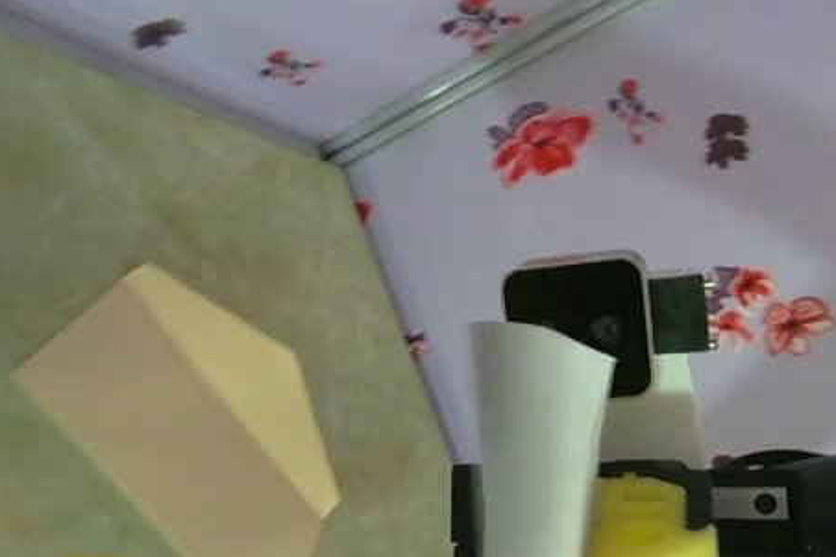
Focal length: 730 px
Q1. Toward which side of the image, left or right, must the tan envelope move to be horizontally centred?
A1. right

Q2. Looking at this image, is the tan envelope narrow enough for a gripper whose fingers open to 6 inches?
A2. nope

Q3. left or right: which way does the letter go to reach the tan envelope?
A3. left

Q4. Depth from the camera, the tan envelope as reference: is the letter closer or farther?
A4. closer

